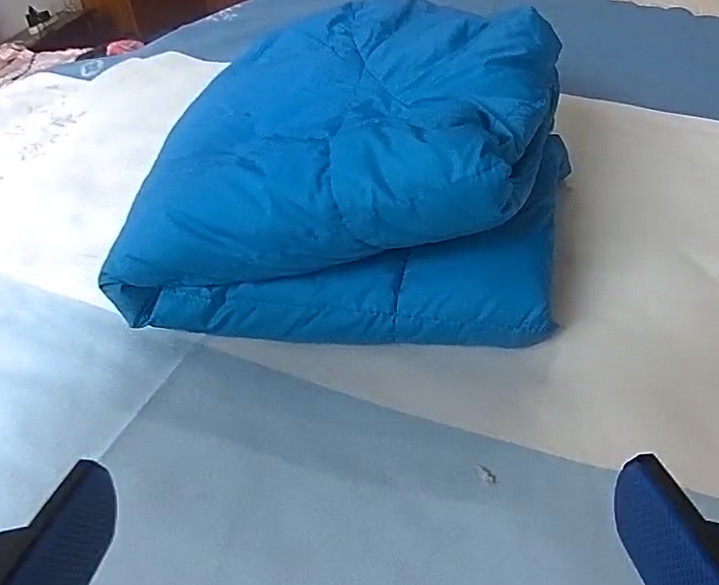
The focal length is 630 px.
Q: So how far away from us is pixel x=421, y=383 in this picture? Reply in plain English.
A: Relative to the camera, pixel x=421, y=383 sits at a depth of 11.9 in.
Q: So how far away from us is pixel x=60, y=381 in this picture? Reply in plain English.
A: Relative to the camera, pixel x=60, y=381 sits at a depth of 13.1 in.
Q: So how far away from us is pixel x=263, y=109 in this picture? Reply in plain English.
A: Relative to the camera, pixel x=263, y=109 sits at a depth of 14.1 in.
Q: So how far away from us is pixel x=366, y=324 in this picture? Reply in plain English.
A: Relative to the camera, pixel x=366, y=324 sits at a depth of 12.3 in.
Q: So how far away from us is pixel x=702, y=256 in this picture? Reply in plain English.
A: Relative to the camera, pixel x=702, y=256 sits at a depth of 13.2 in.
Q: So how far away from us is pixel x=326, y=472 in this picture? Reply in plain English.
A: Relative to the camera, pixel x=326, y=472 sits at a depth of 10.7 in.
